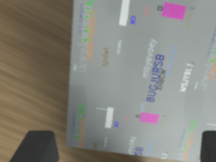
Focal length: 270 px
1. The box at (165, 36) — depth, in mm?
133 mm.
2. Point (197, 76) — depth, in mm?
143 mm.
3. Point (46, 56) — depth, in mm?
193 mm.
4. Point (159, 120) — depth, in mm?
163 mm.
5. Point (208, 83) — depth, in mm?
144 mm.
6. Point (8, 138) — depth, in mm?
240 mm.
